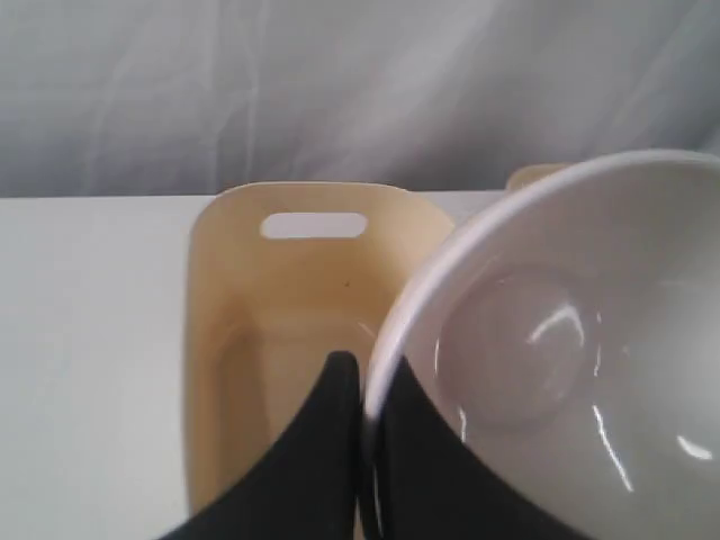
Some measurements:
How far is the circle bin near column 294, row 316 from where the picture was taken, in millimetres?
~469 millimetres

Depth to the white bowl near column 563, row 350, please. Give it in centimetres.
~15.9 centimetres

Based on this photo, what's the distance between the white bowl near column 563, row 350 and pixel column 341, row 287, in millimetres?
~311 millimetres

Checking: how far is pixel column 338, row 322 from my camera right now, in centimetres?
~47.6 centimetres

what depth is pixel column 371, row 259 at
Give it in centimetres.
~43.7 centimetres

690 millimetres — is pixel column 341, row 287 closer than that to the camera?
yes

